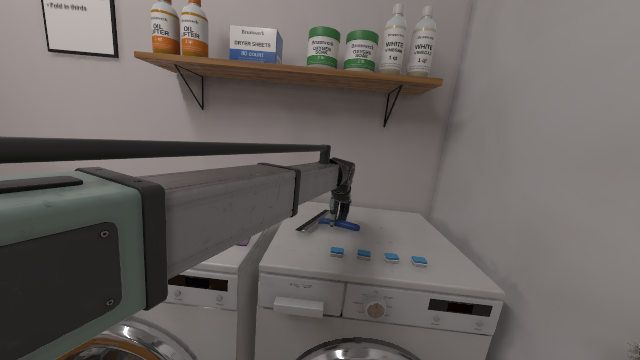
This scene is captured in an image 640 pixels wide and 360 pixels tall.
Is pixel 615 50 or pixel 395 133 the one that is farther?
pixel 395 133

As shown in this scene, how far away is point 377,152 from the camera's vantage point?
1064mm

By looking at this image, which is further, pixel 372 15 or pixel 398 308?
pixel 372 15

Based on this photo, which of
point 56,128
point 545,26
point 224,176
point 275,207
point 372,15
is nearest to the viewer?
point 224,176

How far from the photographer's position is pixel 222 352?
1.957 ft

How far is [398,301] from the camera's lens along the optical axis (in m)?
0.559

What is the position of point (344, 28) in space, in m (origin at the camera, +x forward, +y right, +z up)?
(0.967, 0.104, 0.643)

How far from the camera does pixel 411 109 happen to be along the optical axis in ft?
3.343

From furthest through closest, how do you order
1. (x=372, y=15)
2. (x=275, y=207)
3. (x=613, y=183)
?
(x=372, y=15) > (x=613, y=183) > (x=275, y=207)

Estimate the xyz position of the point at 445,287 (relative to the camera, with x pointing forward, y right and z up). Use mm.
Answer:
(548, 301, -258)

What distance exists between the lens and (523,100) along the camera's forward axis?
2.043ft

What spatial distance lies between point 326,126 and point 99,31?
1083 millimetres

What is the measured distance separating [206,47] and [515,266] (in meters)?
1.219

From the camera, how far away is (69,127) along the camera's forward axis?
1.113 metres

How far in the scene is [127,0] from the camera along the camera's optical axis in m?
0.987

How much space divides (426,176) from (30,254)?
116.1cm

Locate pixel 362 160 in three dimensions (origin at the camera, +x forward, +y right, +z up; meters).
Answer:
(1.075, 0.200, 0.092)

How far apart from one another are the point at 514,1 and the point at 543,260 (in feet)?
2.467

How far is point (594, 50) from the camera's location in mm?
462

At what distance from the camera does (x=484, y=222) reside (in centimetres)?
72.4

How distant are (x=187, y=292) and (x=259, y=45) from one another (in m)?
0.808

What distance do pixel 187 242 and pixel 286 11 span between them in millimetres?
1085

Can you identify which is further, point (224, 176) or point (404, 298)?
point (404, 298)
